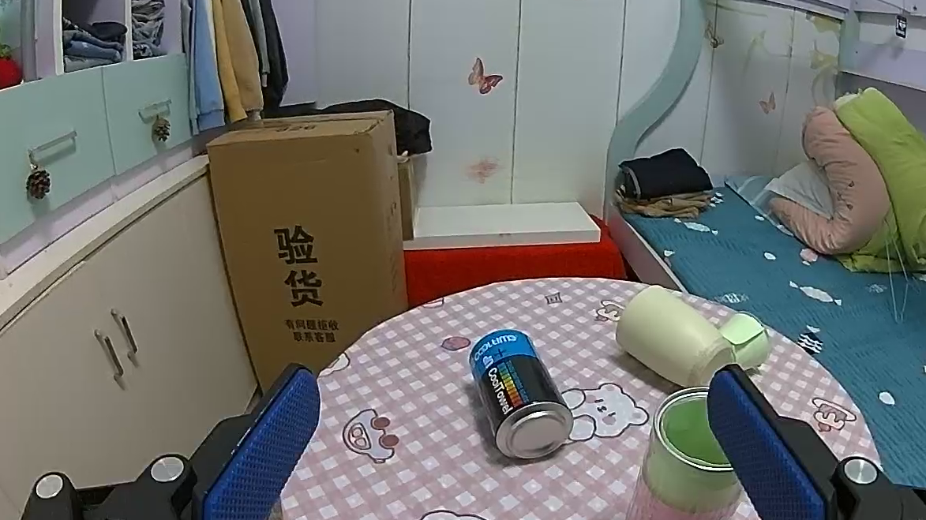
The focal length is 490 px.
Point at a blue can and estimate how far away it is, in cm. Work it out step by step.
Pixel: (516, 394)
Opposite edges: (486, 413), (550, 376)
Apparent size = sqrt((550 - 486)**2 + (413 - 376)**2) = 74 px
Physical size ~ 6.0 cm
Depth = focal length * physical size / apparent size = 490 * 6.0 / 74 = 39.7 cm
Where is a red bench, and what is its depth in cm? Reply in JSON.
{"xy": [510, 263], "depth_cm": 157.7}
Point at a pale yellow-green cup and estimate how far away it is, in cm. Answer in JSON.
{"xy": [672, 349], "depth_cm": 44.1}
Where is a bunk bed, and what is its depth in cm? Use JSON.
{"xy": [826, 272], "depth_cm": 128.4}
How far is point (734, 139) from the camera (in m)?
1.917
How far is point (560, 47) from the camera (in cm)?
171.5
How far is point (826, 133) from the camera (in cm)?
143.9
